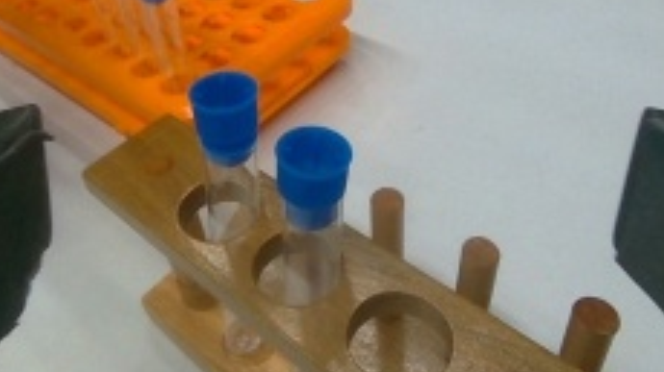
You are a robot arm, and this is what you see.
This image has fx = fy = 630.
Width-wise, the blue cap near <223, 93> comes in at 13 millimeters.
